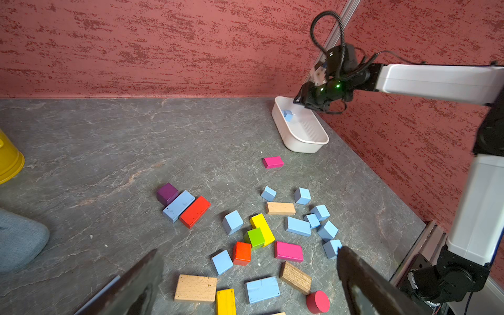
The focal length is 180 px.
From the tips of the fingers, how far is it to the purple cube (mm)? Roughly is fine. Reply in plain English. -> Straight-line range from the fingertips to the purple cube: 304 mm.
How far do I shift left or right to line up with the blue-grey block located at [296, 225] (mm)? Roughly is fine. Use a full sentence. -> The TCP must translate sideways to align with the blue-grey block located at [296, 225], by 111 mm to the right.
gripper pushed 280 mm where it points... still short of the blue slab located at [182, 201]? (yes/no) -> No
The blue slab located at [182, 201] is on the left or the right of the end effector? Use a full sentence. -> With the gripper as reference, the blue slab located at [182, 201] sits to the left.
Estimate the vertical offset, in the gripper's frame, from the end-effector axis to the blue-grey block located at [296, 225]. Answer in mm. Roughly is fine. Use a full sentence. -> The up/down offset of the blue-grey block located at [296, 225] from the tool axis, in the end effector's frame, is 239 mm down.
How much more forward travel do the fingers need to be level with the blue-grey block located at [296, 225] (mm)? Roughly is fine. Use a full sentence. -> Along the tool axis, the blue-grey block located at [296, 225] sits beyond the tool tip by 242 mm.
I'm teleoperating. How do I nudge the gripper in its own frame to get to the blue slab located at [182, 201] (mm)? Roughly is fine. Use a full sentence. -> In the end effector's own frame, reaching the blue slab located at [182, 201] takes a move of 139 mm to the left, 156 mm down and 225 mm forward.
